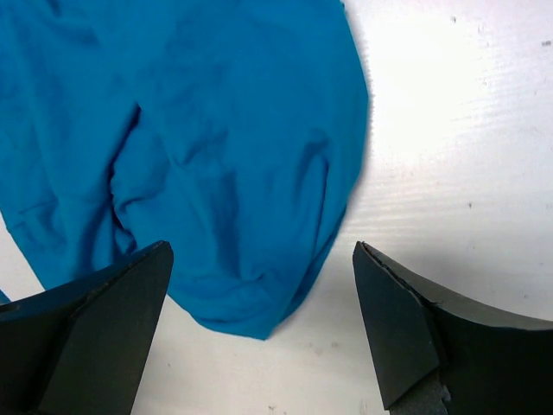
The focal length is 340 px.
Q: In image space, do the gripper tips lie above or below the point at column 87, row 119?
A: below
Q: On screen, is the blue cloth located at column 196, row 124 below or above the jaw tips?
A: above
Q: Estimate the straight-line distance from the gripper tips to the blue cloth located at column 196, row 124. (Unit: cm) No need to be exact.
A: 16 centimeters
